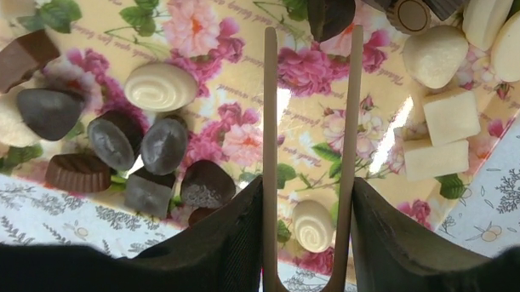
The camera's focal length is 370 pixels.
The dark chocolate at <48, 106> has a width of 3 cm.
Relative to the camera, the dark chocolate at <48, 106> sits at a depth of 20 cm.
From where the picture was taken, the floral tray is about 19 cm away.
